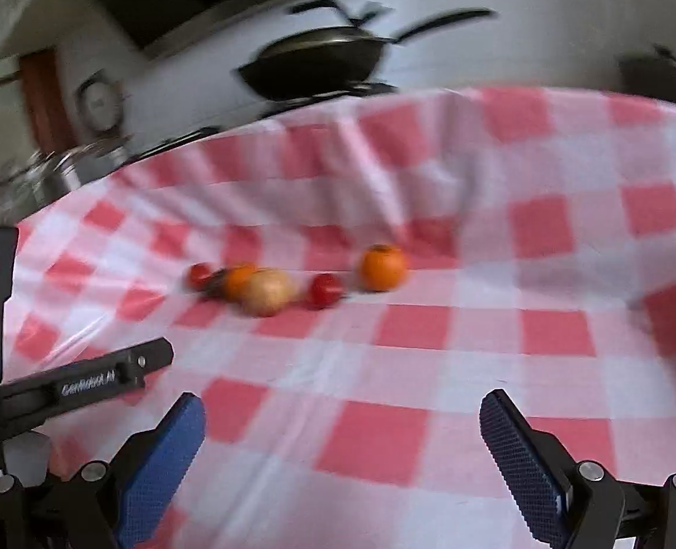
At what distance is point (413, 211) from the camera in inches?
13.29

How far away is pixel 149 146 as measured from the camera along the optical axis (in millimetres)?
1130

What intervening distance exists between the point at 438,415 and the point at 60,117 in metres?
1.917

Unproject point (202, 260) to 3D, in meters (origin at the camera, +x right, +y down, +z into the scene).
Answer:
(-0.173, -0.020, 0.444)

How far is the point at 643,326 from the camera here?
203 millimetres

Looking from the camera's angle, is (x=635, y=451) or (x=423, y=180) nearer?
(x=635, y=451)

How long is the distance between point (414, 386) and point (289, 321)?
138 mm

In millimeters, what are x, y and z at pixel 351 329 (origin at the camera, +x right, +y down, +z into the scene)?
(11, 44, 292)

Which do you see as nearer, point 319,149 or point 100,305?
point 319,149

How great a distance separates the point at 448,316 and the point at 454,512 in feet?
0.533

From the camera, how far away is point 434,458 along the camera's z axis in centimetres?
17.1

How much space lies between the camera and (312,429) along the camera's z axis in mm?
206

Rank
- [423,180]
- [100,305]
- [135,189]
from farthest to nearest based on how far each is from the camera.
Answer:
1. [135,189]
2. [100,305]
3. [423,180]

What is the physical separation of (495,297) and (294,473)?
8.32 inches

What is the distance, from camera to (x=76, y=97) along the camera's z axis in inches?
39.30

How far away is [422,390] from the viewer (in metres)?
0.217

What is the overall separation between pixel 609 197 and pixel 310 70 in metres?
0.502

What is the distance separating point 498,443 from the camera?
9.1cm

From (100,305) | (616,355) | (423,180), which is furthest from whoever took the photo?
(100,305)

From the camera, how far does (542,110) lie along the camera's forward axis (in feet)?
0.798

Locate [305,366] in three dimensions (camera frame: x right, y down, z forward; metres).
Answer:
(-0.024, 0.068, 0.261)

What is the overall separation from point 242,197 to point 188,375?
215mm

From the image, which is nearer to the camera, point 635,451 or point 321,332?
point 635,451
